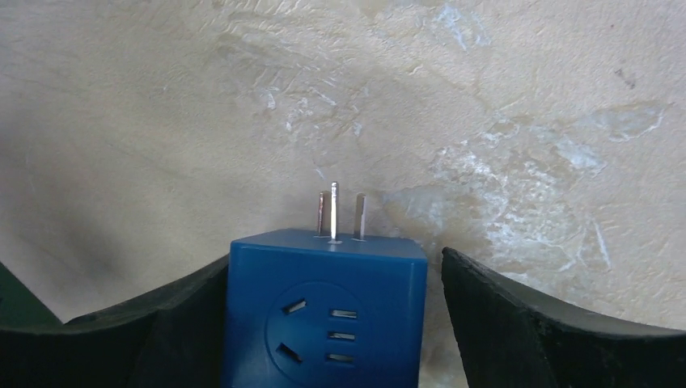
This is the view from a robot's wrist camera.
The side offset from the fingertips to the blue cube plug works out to 0.4 cm left.
